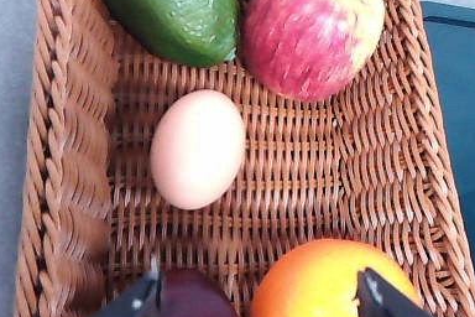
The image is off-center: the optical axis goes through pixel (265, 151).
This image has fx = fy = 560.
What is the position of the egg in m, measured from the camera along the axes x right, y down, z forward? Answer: (-0.031, -0.001, 0.256)
